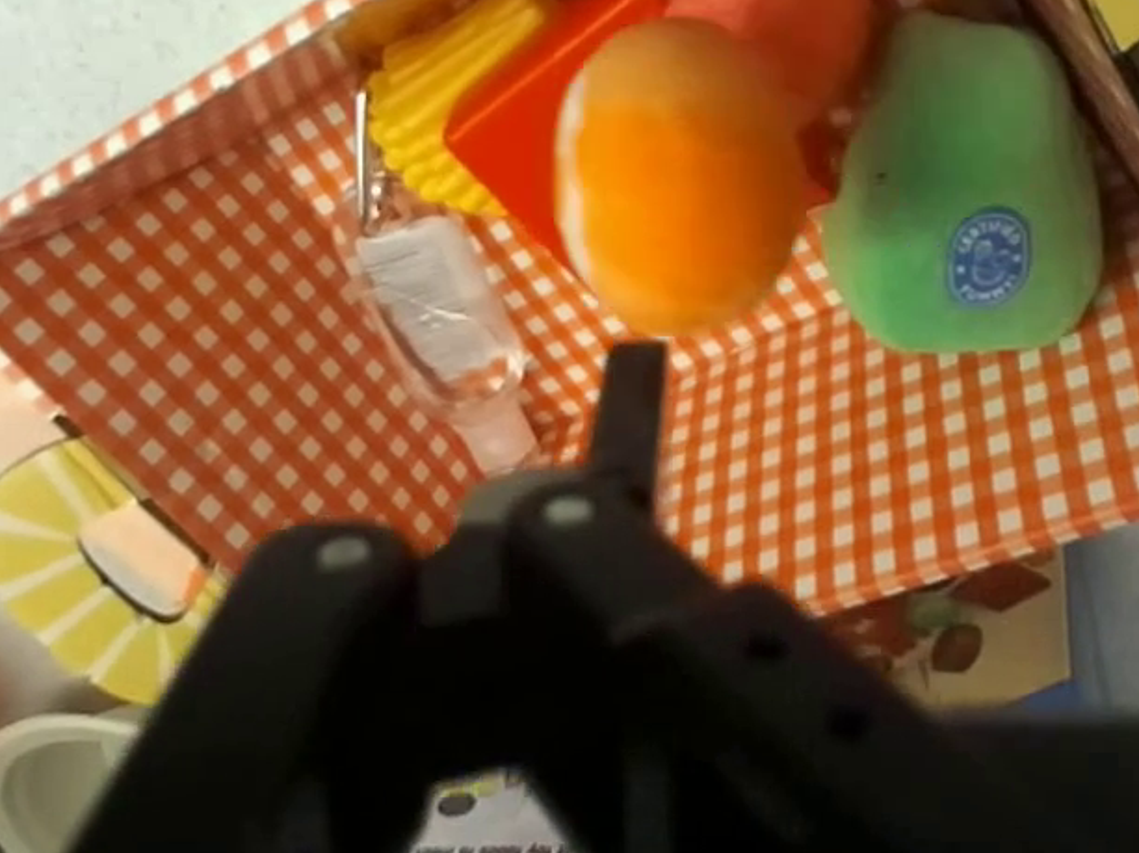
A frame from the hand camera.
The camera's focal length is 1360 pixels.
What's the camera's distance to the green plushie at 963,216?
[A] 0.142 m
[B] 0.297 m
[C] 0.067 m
[B] 0.297 m
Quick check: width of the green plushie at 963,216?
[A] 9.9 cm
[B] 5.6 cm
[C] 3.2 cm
[B] 5.6 cm
